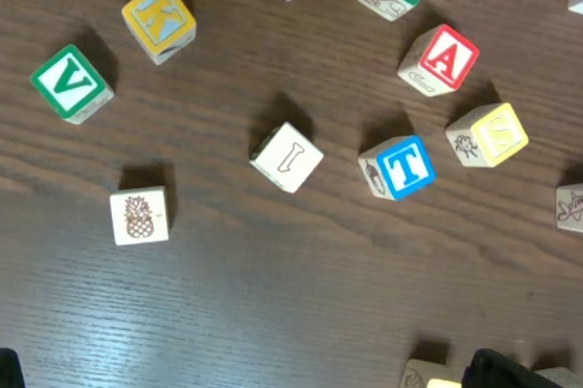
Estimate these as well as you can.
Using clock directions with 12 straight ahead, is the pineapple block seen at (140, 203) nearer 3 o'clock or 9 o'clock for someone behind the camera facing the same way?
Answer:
9 o'clock
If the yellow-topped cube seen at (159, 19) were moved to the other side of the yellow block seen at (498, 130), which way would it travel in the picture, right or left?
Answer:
right
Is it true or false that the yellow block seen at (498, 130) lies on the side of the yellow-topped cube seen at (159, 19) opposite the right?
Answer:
false
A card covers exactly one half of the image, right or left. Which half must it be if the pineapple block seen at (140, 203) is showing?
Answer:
right
